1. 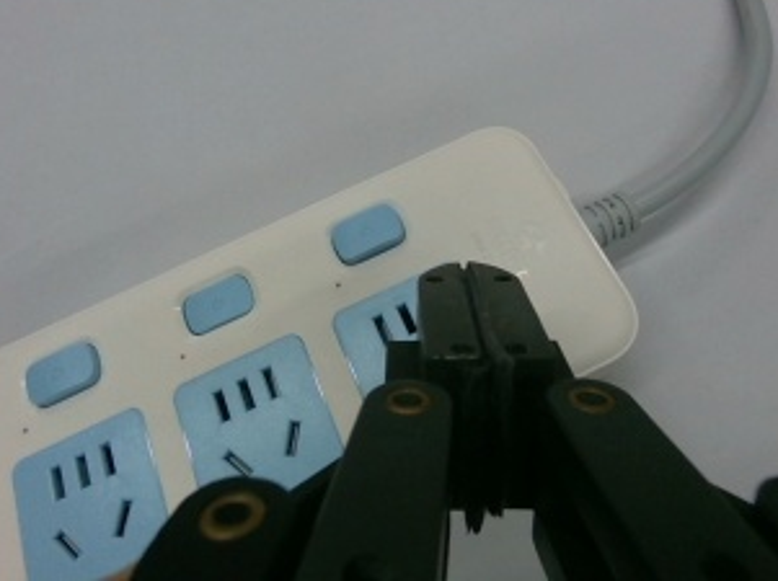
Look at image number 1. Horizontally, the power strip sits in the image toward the left.
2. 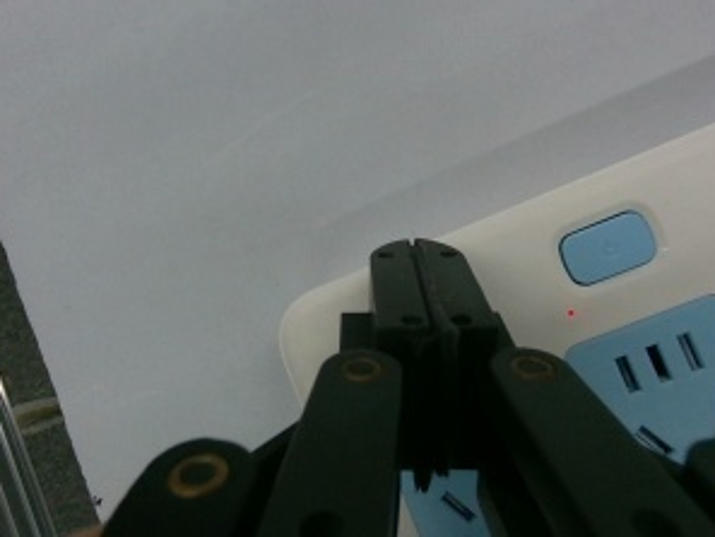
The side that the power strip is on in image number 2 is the right.
